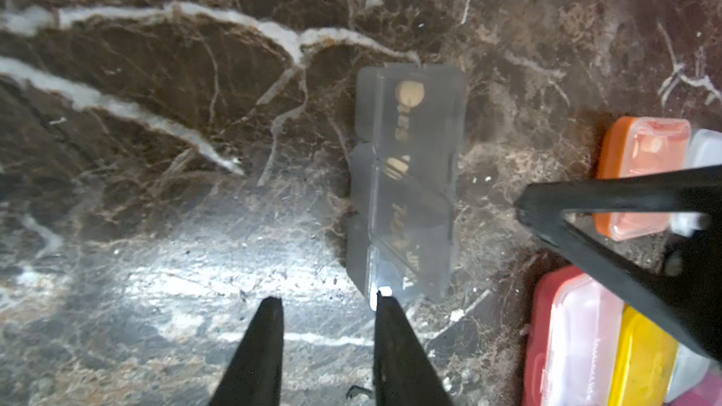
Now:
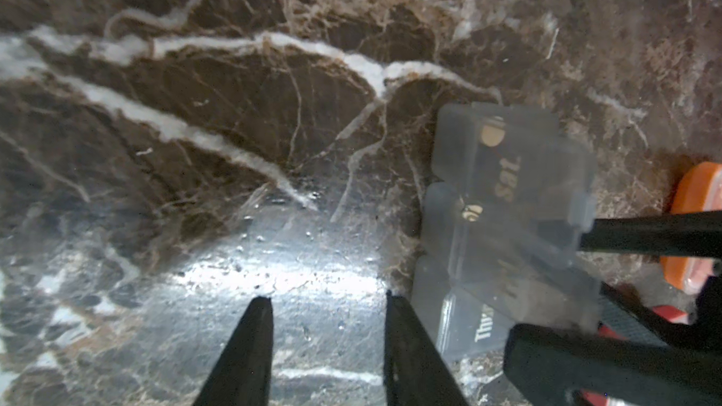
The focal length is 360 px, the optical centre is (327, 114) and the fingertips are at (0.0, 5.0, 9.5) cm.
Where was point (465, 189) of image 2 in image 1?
[383, 145]
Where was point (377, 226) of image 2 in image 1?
[306, 188]
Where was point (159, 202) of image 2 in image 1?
[77, 170]
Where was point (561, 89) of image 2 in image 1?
[478, 52]
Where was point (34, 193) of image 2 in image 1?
out of view
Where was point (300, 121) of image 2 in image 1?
[217, 88]
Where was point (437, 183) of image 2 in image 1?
[363, 144]
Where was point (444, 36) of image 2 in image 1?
[357, 3]
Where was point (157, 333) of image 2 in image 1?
[86, 301]
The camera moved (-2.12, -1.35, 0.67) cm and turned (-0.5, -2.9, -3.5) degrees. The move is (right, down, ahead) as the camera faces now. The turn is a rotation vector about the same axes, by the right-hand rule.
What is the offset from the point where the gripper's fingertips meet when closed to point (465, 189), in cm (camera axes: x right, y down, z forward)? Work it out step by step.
Match in image 1: (383, 145)
Lens distortion: small
Corrected for the turn = (383, 145) rotated by (0.5, 2.9, 3.5) degrees = (400, 146)
Shift in x = 400 − 465 = -65 px
Pixels from centre = 400 − 327 = 73 px
Depth = (focal length × move right − pixels from centre × move ahead) / shift = (360 × (-2.12) − 73 × 0.67) / (-65) = (-763.2 − 48.91) / (-65) = -812.11 / (-65) = 12.5 cm
Right of the camera ≈ 4.8 cm
Down from the camera ≈ 2.4 cm
From the fingertips = (right, down, depth) − fingertips = (4.8, 2.4, 12.5) − (0.0, 5.0, 9.5) = (4.8, -2.6, 3.0) cm
Between the fingers? no
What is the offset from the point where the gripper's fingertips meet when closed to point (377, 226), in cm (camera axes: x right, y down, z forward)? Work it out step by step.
Match in image 1: (306, 188)
Lens distortion: small
Corrected for the turn = (306, 188) rotated by (0.5, 2.9, 3.5) degrees = (320, 184)
Shift in x = 320 − 377 = -57 px
Pixels from centre = 320 − 327 = -7 px
Depth = (focal length × move right − pixels from centre × move ahead) / shift = (360 × (-2.12) − (-7) × 0.67) / (-57) = (-763.2 − (-4.69)) / (-57) = -758.51 / (-57) = 13.3 cm
Right of the camera ≈ 1.8 cm
Down from the camera ≈ 3.9 cm
From the fingertips = (right, down, depth) − fingertips = (1.8, 3.9, 13.3) − (0.0, 5.0, 9.5) = (1.8, -1.1, 3.8) cm
Between the fingers? no
